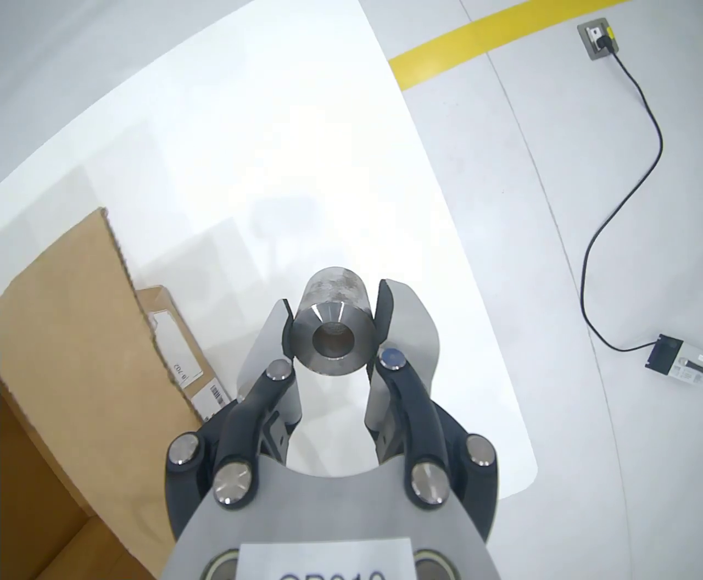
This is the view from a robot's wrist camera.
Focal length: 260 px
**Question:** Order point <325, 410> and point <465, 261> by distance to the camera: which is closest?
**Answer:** That's point <465, 261>.

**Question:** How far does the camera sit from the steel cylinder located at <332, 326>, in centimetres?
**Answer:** Around 10.8cm.

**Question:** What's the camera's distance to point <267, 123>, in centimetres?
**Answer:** Approximately 24.1cm.

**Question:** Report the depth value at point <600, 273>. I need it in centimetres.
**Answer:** 78.5cm.

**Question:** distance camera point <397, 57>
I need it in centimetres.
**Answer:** Estimated at 69.9cm.

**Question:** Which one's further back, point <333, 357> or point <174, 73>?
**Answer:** Point <174, 73> sits farther back.

